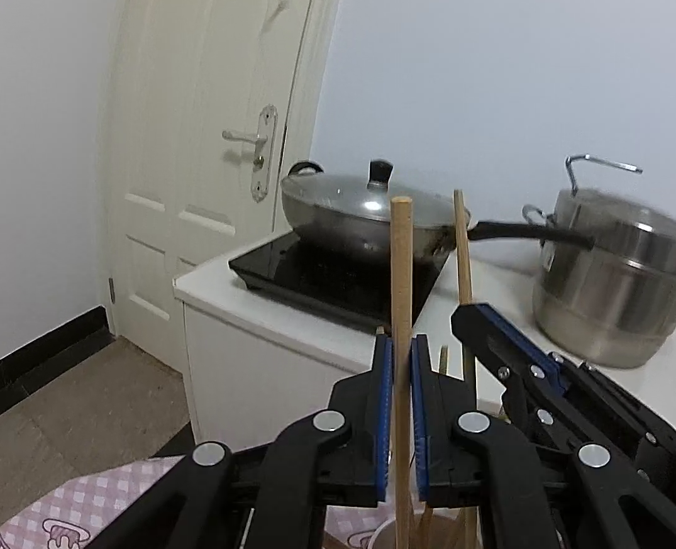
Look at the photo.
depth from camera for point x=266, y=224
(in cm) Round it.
About 105 centimeters from the camera.

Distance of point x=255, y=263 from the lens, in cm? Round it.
57 centimeters or so.

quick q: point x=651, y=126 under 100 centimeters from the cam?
Yes

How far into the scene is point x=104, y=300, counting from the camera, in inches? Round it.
60 inches or so.

